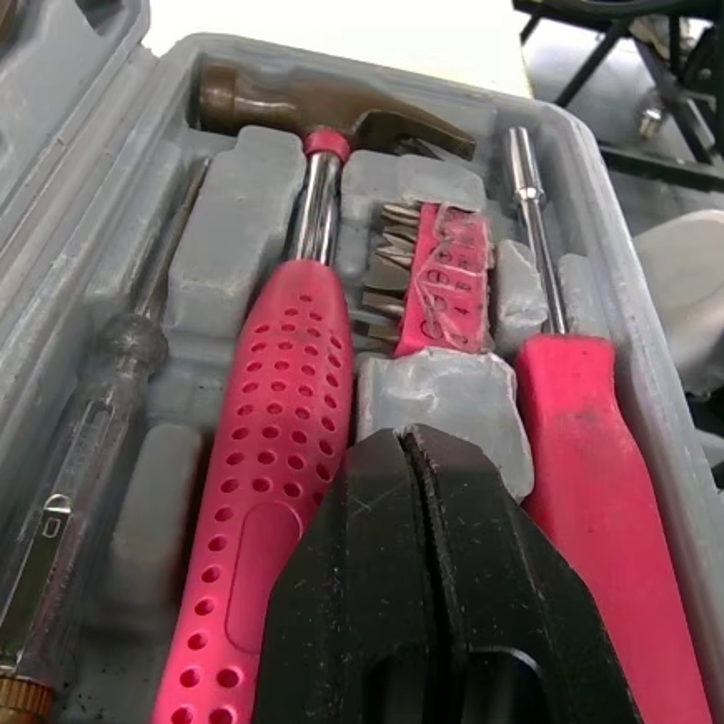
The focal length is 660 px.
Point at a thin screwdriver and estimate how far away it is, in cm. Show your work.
Position in the image: (591, 500)
Edge pixels: (534, 487), (642, 457)
Size in pixels = √((642 − 534)² + (487 − 457)²) = 112 px
Physical size ≈ 1.9 cm
Depth = focal length × physical size ÷ size in pixels = 660 × 1.9 ÷ 112 = 11.2 cm
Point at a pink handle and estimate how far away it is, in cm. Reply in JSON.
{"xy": [283, 425], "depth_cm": 10.4}
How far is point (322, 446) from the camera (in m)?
0.106
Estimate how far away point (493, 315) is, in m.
0.140
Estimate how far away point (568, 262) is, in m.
0.166
